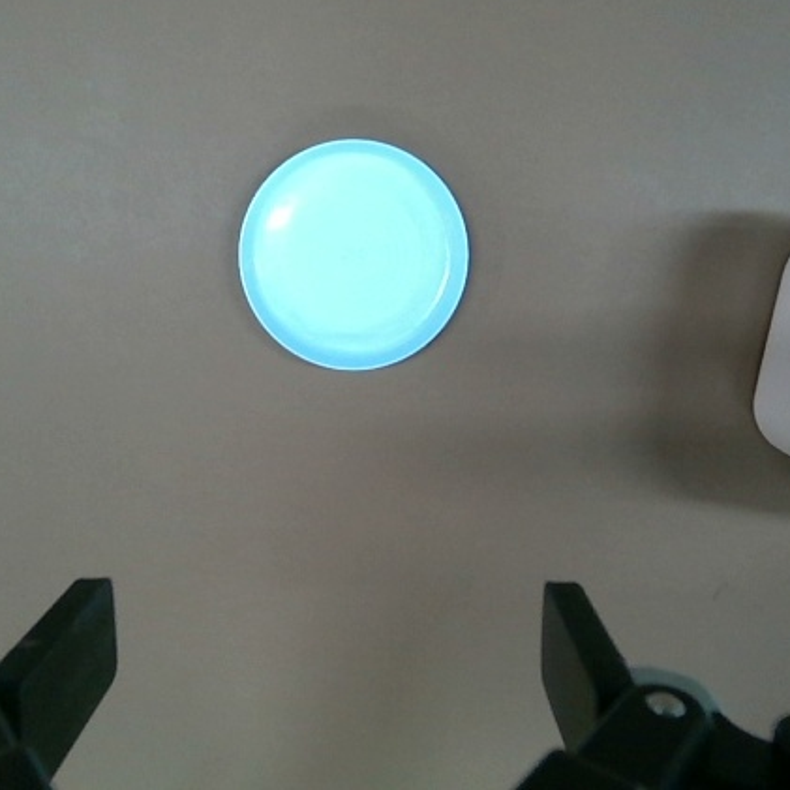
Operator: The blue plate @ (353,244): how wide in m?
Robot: 0.185
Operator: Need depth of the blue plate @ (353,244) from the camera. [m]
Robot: 0.601
